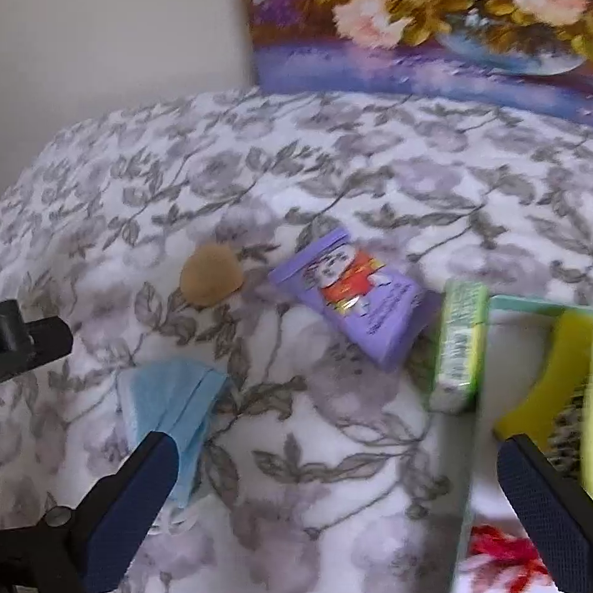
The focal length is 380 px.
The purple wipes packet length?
9.3 centimetres
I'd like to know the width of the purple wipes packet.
5.0 centimetres
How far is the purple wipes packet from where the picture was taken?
23.5 centimetres
